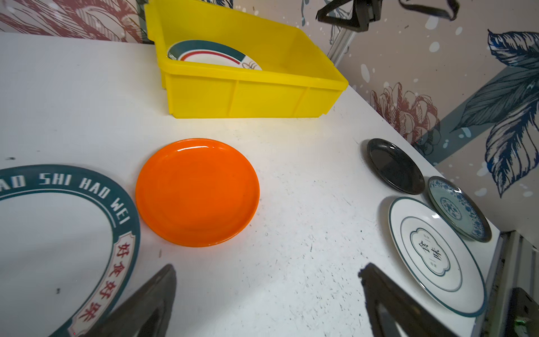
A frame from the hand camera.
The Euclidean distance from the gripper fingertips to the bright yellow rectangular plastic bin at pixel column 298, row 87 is 13.0 inches.
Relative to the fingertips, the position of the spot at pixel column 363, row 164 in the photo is higher.
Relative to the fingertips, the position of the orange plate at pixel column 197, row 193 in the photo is higher.
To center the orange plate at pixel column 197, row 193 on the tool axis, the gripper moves 3.7 inches left and 2.3 inches down.
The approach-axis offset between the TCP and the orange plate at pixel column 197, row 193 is 5.8 inches.
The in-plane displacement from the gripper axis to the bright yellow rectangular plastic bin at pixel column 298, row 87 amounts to 2.3 inches right and 1.9 inches up.
